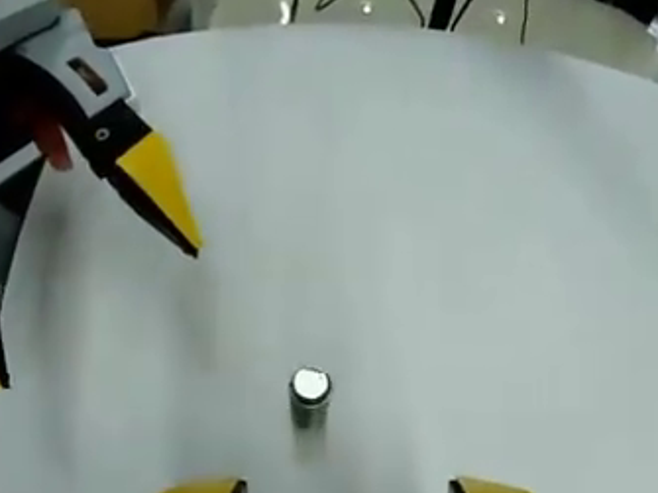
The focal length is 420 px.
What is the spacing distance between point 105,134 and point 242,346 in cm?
12.0

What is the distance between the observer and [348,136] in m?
0.293

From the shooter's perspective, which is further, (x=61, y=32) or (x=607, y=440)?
(x=607, y=440)

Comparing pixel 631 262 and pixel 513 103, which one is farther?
pixel 513 103

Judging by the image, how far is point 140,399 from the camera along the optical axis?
0.590 ft

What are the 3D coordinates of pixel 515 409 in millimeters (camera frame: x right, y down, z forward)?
(98, 82, 189)

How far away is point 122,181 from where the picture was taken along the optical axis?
0.468 ft

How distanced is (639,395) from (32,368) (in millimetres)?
363

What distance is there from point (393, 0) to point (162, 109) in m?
2.146

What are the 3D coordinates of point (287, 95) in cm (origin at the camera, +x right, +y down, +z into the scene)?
(-3.3, -12.2, 31.8)

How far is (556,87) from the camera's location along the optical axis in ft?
1.242

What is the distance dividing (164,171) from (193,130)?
15.9 cm

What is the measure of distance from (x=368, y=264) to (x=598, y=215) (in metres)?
0.196

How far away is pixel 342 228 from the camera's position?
0.805 feet

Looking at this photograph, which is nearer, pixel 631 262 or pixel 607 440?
pixel 607 440

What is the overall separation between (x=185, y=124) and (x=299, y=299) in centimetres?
17.1

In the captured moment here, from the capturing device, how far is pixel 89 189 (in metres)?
0.255

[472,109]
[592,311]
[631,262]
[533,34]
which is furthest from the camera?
[533,34]

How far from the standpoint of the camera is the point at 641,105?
1.324 ft

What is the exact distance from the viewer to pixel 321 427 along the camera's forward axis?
0.587 ft

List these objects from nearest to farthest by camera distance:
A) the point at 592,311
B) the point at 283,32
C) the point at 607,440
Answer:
the point at 607,440, the point at 592,311, the point at 283,32

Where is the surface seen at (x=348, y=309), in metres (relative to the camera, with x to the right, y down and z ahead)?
(0.010, 0.033, 0.216)

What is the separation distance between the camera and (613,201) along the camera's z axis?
0.289 metres
